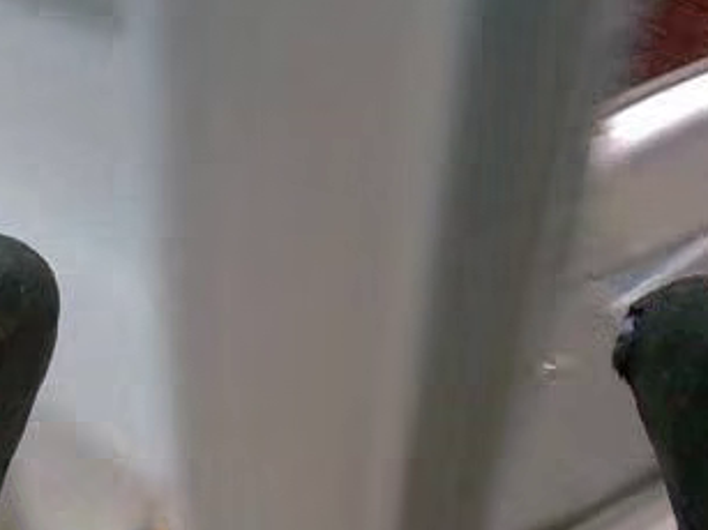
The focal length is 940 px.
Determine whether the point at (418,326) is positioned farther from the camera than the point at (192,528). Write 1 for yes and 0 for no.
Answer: 0
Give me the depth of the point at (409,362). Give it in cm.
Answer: 21.9cm
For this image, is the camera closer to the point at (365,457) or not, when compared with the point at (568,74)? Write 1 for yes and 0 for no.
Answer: 0
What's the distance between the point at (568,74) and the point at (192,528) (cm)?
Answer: 15.3cm
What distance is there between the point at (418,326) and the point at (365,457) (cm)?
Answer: 4.2cm
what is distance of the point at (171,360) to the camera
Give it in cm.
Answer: 21.9cm
